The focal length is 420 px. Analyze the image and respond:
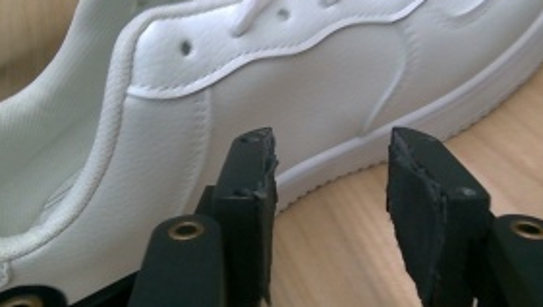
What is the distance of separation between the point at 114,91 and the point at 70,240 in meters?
0.05

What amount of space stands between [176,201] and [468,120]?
12.5 cm

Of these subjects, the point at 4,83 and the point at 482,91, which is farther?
the point at 4,83

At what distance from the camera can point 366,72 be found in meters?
0.14

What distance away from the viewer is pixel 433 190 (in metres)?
0.07

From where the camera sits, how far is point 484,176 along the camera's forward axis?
164mm

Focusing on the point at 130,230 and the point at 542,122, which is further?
the point at 542,122

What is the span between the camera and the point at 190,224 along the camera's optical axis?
7.4 cm

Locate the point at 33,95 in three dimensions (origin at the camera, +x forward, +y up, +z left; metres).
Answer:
(0.161, 0.022, 0.088)

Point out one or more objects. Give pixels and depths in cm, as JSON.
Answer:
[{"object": "sneaker", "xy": [277, 74], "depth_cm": 12.4}]

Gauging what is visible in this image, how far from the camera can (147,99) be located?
0.11 m

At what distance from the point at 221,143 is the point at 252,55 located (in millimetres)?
28

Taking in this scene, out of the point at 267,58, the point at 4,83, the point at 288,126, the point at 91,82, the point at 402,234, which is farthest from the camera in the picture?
the point at 4,83

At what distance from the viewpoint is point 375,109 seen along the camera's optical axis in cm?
14.9

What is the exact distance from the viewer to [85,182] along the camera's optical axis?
0.12 metres

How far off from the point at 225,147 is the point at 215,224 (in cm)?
5.8

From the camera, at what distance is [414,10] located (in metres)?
0.14

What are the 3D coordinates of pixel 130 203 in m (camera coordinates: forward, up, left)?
(0.128, -0.015, 0.041)
